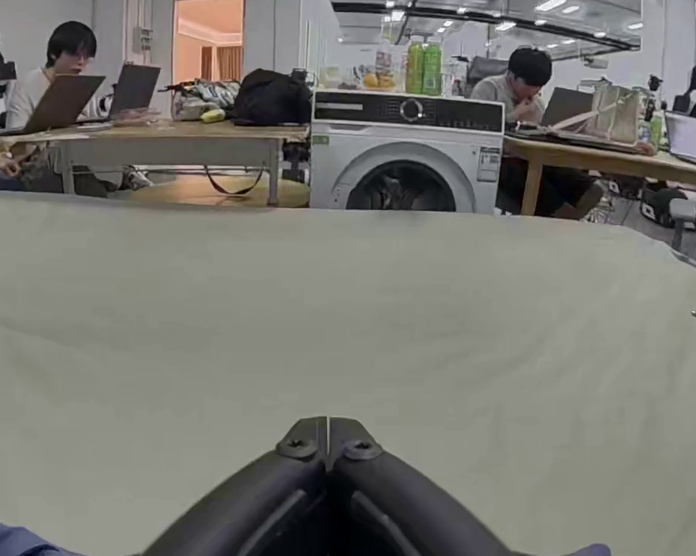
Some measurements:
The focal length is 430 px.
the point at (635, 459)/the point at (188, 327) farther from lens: The point at (188, 327).
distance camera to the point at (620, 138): 1161 millimeters.
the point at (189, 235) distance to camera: 736 millimeters.
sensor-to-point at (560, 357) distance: 422 millimeters.
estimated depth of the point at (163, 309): 473 millimeters.
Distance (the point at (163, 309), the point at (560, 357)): 452 millimeters.
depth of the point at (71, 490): 227 millimeters.
